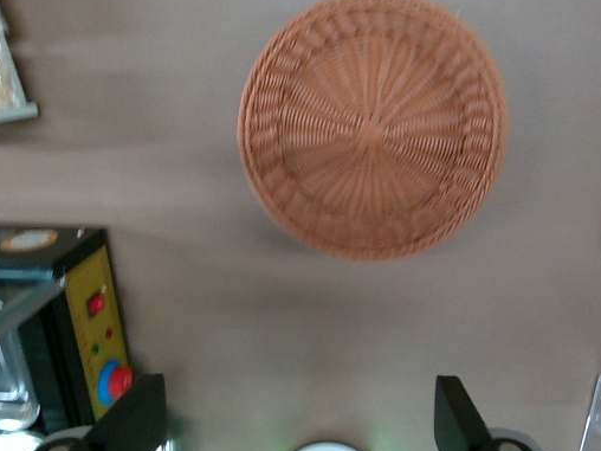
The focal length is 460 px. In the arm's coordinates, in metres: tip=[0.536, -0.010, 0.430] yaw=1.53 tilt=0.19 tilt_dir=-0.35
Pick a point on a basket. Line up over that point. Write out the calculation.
Basket: at (373, 122)
Where the gripper would land: (345, 162)
Offset right in the image ≈ 0.032 m
Offset up in the image ≈ 0.048 m
Image right, in the arm's axes = (cos(yaw), sin(yaw)) = (cos(1.53), sin(1.53)) = (0.041, 0.999)
Image up, in the arm's axes = (-sin(yaw), cos(yaw)) = (-0.999, 0.041)
Move = offset right × image right + offset up × image up = 0.032 × (0.041, 0.999) + 0.048 × (-0.999, 0.041) = (-0.047, 0.034) m
Target = tip + move = (0.536, -0.010) + (-0.047, 0.034) = (0.489, 0.024) m
Length of the move = √((-0.047)² + 0.034²) = 0.058 m
Already lined up (within 0.02 m)? 0.058 ≥ 0.02, so no
